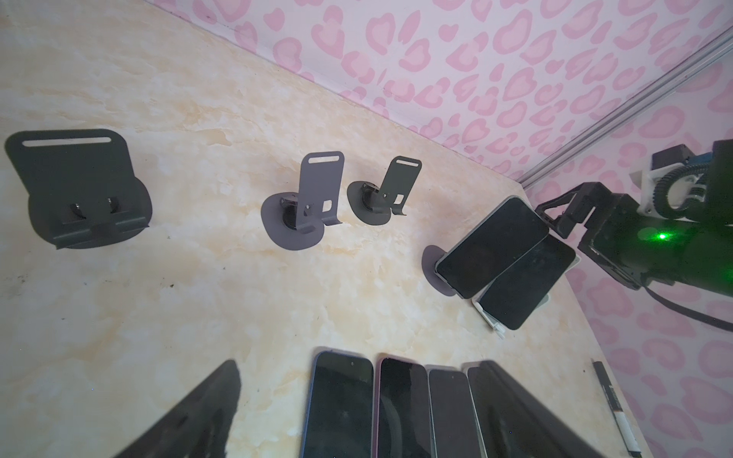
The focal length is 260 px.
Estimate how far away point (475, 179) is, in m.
0.676
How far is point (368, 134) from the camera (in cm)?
53.1
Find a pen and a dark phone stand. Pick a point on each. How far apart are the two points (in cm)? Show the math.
Pen: at (624, 431), depth ≈ 47.0 cm
Dark phone stand: at (291, 237), depth ≈ 33.0 cm
Difference in the image plane ≈ 66.8 cm
Depth difference = 47.0 - 33.0 = 14.0 cm
Distance = sqrt(difference in the image plane^2 + depth difference^2) = sqrt(66.8^2 + 14.0^2) = 68.3 cm
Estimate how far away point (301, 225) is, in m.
0.292
